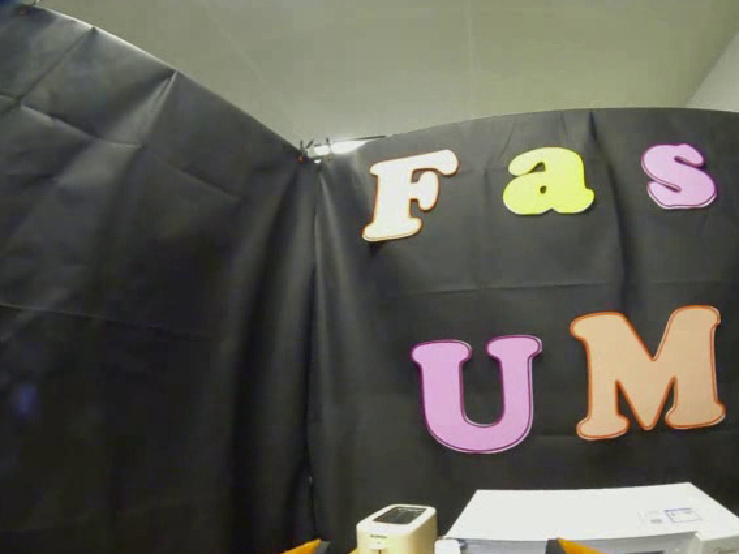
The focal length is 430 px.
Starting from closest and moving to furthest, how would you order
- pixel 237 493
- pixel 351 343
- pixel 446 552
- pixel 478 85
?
pixel 446 552, pixel 237 493, pixel 351 343, pixel 478 85

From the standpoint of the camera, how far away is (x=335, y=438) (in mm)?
949

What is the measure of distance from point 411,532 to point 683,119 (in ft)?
4.50

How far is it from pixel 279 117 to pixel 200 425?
7.074ft

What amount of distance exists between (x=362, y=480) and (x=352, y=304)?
1.649 ft

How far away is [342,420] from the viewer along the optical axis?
96.6 centimetres

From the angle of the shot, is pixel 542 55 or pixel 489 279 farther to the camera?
pixel 542 55

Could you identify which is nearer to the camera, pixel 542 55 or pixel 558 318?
pixel 558 318

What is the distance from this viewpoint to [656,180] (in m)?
0.84

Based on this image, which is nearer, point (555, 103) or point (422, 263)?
point (422, 263)

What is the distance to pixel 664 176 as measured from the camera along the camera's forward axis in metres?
0.84

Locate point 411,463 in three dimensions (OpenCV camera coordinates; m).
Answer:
(0.087, 0.482, 0.864)

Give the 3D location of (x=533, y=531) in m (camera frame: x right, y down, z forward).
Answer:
(0.200, 0.356, 0.399)

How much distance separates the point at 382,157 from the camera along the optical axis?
1.24 m

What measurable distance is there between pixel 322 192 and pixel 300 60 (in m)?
1.33

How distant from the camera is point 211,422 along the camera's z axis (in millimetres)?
758

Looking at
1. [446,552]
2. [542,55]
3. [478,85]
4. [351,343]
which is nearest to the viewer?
[446,552]

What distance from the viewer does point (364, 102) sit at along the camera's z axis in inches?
86.54

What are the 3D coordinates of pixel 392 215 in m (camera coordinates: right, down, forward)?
(0.060, -0.192, 1.136)

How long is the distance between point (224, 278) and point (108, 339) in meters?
0.33

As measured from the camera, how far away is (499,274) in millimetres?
938

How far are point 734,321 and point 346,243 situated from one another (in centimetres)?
100.2

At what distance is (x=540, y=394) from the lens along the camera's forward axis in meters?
0.79
